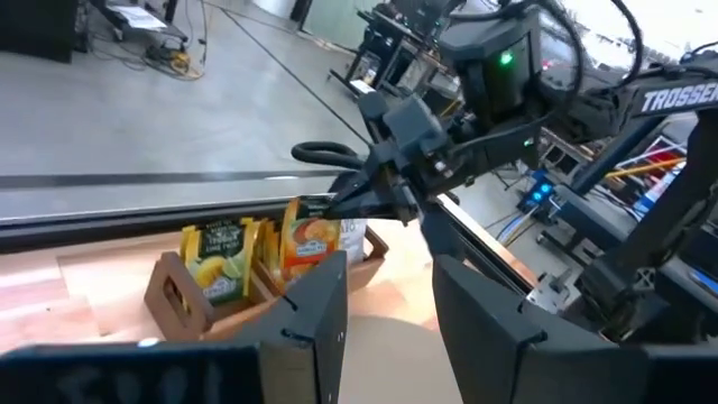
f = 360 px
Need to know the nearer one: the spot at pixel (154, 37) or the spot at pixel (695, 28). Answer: The spot at pixel (154, 37) is closer to the camera.
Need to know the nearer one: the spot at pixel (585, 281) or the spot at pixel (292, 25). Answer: The spot at pixel (585, 281) is closer to the camera.
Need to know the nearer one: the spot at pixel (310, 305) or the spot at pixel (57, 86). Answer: The spot at pixel (310, 305) is closer to the camera.
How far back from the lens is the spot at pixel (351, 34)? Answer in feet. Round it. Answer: Looks like 17 ft.
